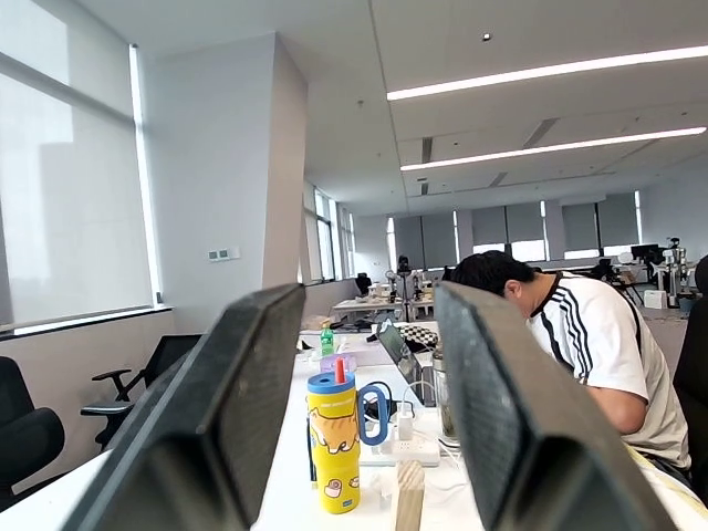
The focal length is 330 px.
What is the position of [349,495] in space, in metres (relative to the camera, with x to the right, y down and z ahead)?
(-0.018, 0.339, 0.536)

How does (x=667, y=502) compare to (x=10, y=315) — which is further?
(x=10, y=315)

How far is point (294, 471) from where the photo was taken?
67.8 cm

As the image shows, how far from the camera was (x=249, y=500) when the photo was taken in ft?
0.216

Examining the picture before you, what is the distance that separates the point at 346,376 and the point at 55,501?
0.618 m

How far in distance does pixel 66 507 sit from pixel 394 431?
62.8 cm

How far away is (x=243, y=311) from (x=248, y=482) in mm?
34

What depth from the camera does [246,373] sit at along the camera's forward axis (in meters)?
0.064

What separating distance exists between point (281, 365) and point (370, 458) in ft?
2.101

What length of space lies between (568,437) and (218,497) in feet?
0.193

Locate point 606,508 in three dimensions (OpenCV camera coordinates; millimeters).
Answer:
(34, 31, 45)

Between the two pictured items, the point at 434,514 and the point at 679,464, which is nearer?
the point at 434,514

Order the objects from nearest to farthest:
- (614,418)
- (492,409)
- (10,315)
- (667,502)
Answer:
(492,409), (667,502), (614,418), (10,315)

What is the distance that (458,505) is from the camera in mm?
539

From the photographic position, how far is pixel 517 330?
69 millimetres

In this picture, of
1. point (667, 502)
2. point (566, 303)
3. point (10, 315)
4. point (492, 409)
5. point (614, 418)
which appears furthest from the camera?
point (10, 315)

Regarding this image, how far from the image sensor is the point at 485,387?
0.066m

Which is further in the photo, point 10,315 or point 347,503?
point 10,315

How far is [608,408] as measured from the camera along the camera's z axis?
2.354 feet

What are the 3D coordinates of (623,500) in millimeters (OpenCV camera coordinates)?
(34, 29, 43)

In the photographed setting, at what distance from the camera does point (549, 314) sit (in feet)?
2.946

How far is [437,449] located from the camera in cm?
66.3

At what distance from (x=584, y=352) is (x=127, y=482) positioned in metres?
0.935
